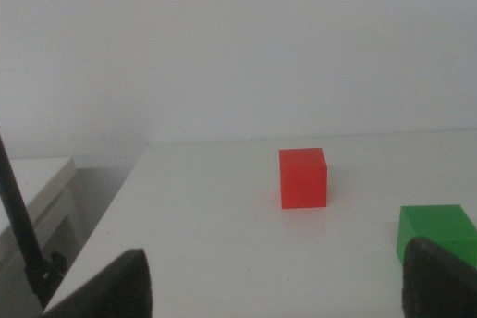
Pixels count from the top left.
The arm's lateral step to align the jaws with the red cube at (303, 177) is 37 mm right.
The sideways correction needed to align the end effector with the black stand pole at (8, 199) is 255 mm left.
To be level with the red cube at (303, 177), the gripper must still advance 326 mm.
